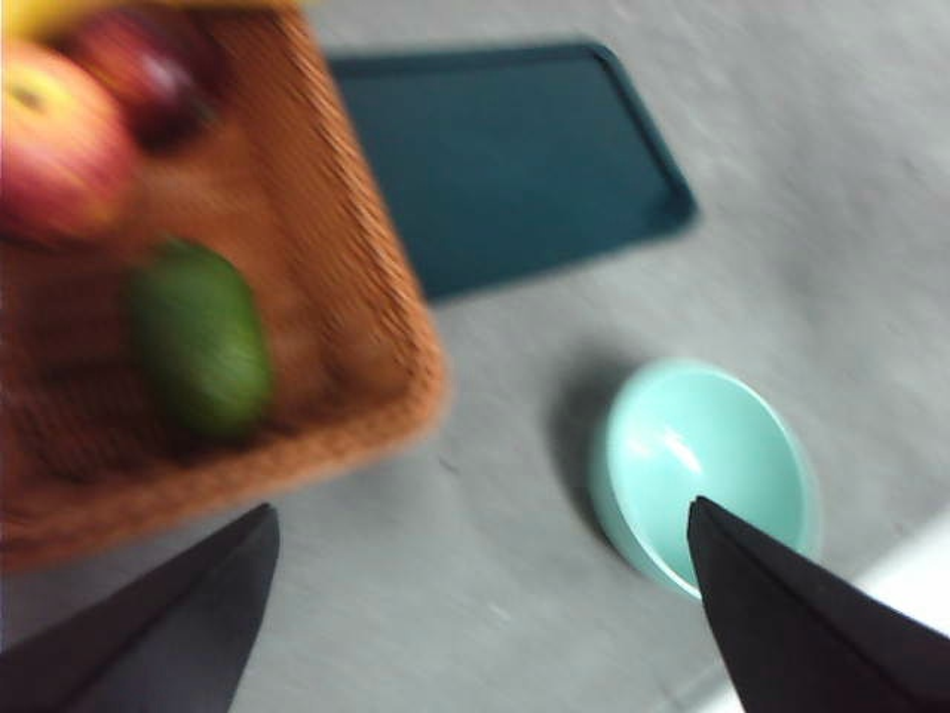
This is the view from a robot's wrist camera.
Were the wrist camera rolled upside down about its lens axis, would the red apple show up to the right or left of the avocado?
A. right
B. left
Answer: A.
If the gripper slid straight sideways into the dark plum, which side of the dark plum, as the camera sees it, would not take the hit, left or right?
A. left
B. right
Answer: A.
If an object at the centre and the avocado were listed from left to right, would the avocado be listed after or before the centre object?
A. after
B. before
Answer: B.
